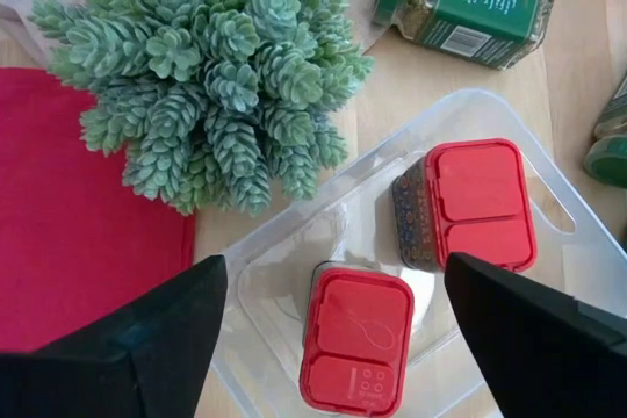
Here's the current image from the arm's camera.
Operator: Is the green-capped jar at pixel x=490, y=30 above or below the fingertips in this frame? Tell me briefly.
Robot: The green-capped jar at pixel x=490, y=30 appears above the fingertips in the frame.
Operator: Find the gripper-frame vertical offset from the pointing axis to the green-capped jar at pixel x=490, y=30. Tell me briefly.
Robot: The gripper should go 3.1 in up.
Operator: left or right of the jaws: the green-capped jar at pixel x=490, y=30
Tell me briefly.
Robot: Right, I think.
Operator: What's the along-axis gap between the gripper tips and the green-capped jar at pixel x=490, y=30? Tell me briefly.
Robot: It's 6.5 in.
